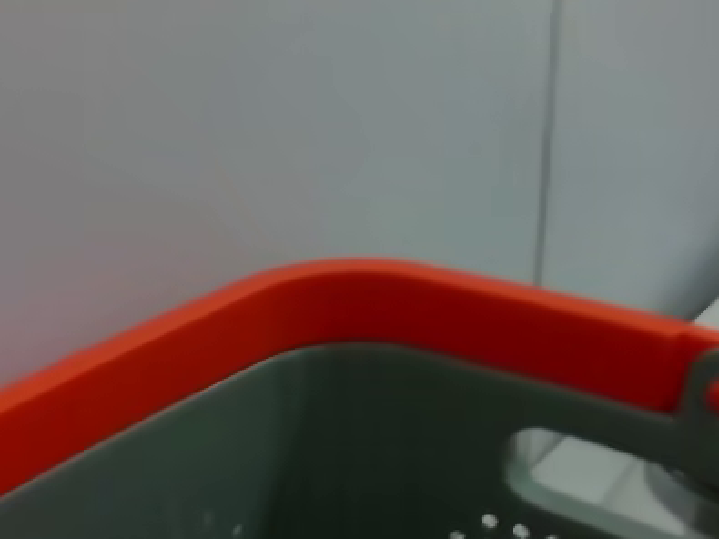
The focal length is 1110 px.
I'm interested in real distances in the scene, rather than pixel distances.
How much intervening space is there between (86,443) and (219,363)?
0.152 feet

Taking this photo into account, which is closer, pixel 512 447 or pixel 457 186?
pixel 512 447

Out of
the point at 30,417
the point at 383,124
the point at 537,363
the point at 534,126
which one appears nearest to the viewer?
the point at 30,417

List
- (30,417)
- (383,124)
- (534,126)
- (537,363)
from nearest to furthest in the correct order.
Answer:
(30,417)
(537,363)
(383,124)
(534,126)

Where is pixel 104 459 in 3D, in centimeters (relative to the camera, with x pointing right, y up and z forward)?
(-6.5, -4.9, 28.0)

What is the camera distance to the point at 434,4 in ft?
1.308

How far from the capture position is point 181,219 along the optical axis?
313 mm

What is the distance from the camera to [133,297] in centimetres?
30.5

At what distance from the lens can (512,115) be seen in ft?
1.538

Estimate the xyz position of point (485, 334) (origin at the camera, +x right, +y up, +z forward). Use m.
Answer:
(0.035, -0.018, 0.308)

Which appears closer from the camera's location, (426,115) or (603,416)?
(603,416)

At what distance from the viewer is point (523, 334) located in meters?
0.303

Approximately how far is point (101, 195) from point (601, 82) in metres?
0.316

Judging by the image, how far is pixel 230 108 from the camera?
0.321 meters

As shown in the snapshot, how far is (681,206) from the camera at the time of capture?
68.0 centimetres

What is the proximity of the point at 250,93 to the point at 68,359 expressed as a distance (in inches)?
3.87

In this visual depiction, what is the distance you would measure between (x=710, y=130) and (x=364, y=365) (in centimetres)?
43.2

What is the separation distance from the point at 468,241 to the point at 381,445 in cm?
14.7

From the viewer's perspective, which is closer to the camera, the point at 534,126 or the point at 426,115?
the point at 426,115

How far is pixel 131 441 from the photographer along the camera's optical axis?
286 mm

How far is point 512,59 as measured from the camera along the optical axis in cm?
45.7

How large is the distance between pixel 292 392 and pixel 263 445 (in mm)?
18

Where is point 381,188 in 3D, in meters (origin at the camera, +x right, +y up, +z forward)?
(0.008, 0.029, 0.397)
